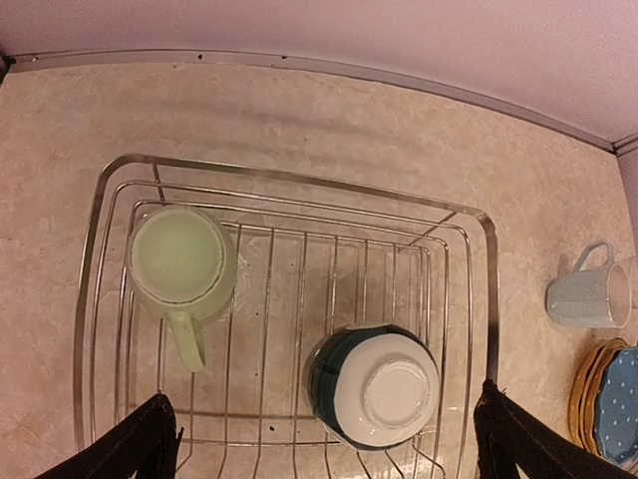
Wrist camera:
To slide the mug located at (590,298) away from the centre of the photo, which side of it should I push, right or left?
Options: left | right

left

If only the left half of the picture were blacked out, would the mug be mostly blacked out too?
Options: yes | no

no

